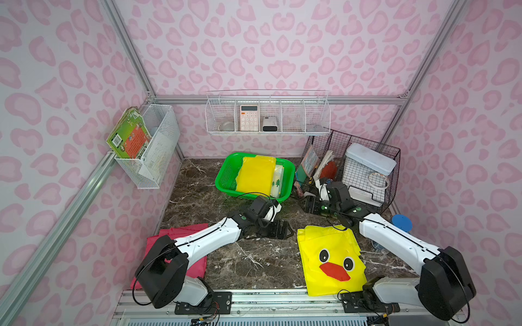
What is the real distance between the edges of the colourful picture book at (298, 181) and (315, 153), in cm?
20.7
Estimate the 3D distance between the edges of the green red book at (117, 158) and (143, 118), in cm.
18.6
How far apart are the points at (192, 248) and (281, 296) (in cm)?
48.0
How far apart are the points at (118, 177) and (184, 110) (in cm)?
45.4
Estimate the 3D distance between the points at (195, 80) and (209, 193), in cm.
54.8
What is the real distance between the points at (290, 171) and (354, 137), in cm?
35.1
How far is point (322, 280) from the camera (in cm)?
79.5
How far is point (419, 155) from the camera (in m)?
0.933
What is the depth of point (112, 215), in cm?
74.6
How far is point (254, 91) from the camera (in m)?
0.963
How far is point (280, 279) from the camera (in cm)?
80.4
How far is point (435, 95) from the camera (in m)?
0.842
